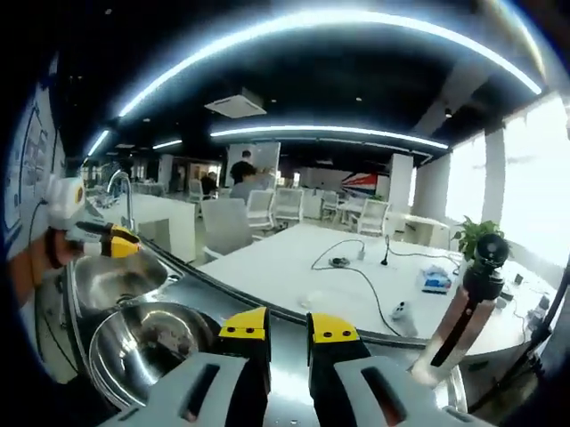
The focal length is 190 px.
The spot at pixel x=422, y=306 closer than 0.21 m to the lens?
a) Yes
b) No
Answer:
b)
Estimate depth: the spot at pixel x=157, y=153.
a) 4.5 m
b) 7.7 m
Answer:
a)
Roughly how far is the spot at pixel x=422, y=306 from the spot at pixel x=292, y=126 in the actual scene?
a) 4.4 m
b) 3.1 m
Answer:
a)
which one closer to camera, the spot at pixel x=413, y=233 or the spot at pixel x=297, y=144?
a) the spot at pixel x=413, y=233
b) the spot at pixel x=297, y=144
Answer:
a)
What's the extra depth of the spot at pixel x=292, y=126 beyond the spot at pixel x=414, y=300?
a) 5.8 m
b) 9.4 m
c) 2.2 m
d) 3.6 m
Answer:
d)
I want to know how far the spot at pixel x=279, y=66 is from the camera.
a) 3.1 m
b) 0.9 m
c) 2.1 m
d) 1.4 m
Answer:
c)
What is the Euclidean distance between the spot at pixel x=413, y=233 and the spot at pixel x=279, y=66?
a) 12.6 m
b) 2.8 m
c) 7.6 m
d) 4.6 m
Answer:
d)
